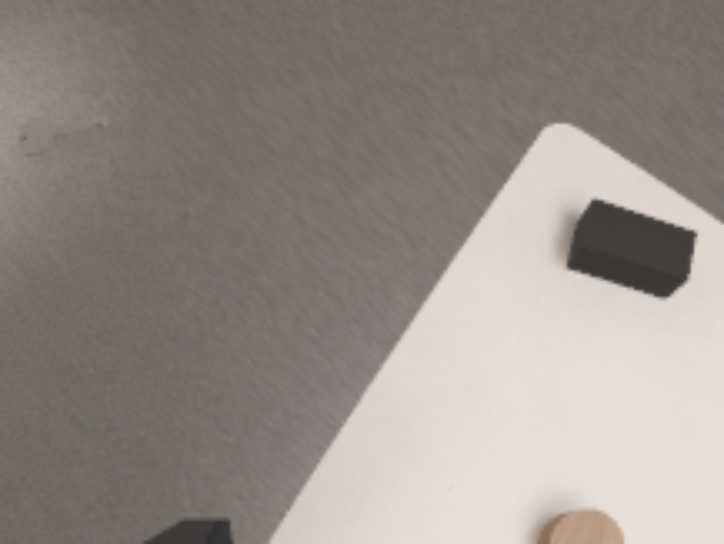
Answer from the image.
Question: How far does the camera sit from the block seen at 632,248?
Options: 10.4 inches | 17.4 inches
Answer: 17.4 inches

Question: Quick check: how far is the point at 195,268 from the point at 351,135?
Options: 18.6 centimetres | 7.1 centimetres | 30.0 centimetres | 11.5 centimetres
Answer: 11.5 centimetres

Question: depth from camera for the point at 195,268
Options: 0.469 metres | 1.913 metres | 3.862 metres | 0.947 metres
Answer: 0.469 metres

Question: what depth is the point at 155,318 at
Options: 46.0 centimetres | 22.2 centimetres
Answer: 46.0 centimetres

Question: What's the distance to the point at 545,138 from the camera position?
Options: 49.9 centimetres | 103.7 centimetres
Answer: 49.9 centimetres

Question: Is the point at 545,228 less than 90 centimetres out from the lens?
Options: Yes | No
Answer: Yes

